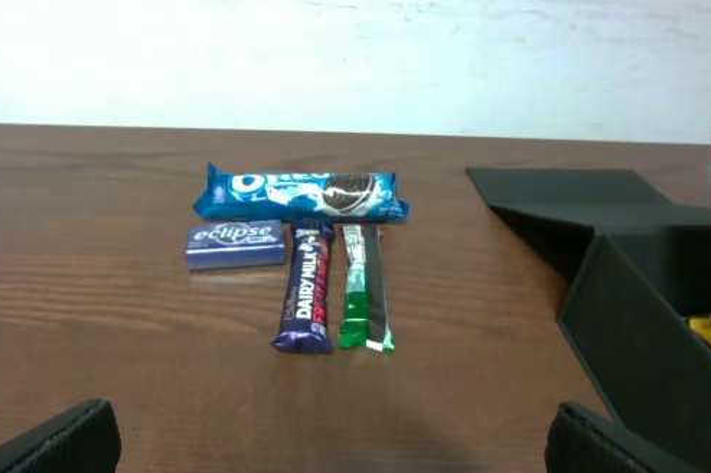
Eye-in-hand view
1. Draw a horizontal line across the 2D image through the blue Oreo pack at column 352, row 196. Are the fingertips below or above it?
below
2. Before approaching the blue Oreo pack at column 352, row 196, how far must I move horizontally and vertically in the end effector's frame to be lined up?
right: 0.020 meters, down: 0.058 meters
